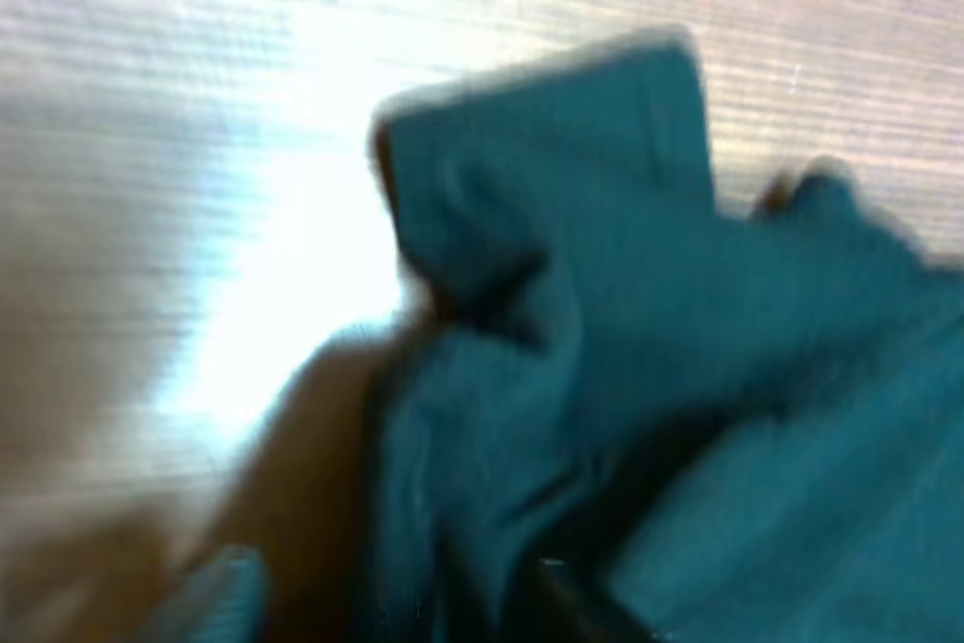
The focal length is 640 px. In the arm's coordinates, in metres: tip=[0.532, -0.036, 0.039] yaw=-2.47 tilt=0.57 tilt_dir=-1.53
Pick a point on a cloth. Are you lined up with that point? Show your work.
Cloth: at (755, 361)
Going straight down, the gripper lands at: (326, 510)
Error right in the picture ~ 0.107 m
Error up in the picture ~ 0.032 m
Picture right, in the arm's axes = (cos(yaw), sin(yaw)) = (cos(-2.47), sin(-2.47)) = (-0.783, -0.622)
Picture up, in the arm's axes = (-sin(yaw), cos(yaw)) = (0.622, -0.783)
Move = error right * picture right + error up * picture up = 0.107 * (-0.783, -0.622) + 0.032 * (0.622, -0.783) = (-0.064, -0.092) m
Goal = tip + move = (0.532, -0.036) + (-0.064, -0.092) = (0.468, -0.128) m
Distance to move = sqrt((-0.064)**2 + (-0.092)**2) = 0.112 m
Lined up (within 0.02 m)? 0.112 >= 0.02, so no
